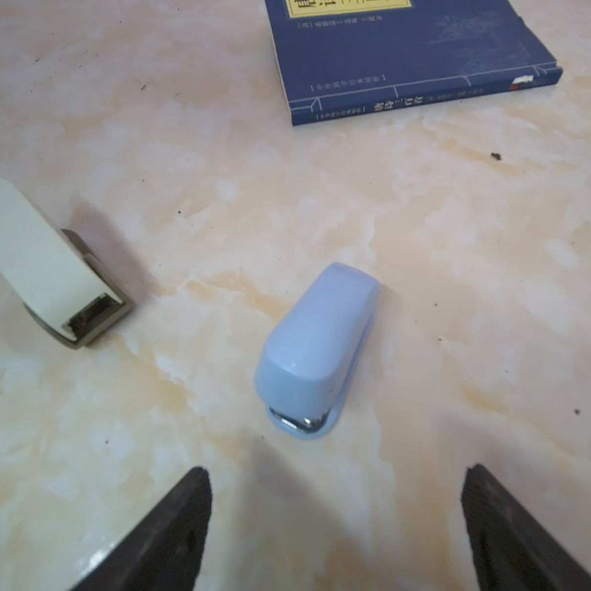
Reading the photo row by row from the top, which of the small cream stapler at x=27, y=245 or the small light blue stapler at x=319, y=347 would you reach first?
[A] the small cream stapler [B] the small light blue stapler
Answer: A
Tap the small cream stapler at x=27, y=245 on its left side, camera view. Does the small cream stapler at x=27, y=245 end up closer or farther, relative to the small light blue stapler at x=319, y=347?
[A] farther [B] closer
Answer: B
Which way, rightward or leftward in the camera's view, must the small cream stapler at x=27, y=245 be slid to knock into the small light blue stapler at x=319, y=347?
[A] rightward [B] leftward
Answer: A
